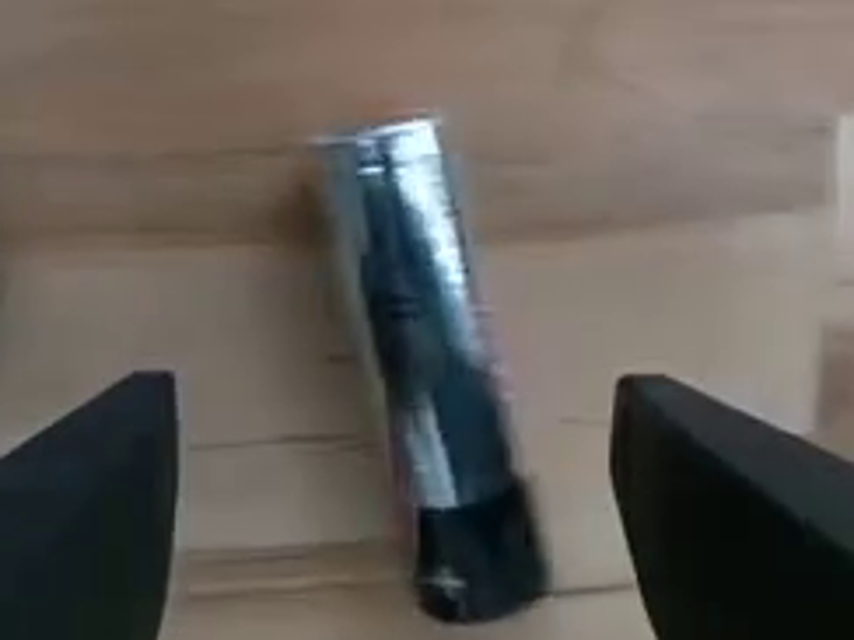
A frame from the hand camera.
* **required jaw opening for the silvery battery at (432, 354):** 1.1 centimeters
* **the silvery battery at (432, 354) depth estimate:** 10.7 centimeters
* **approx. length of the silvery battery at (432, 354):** 5.0 centimeters
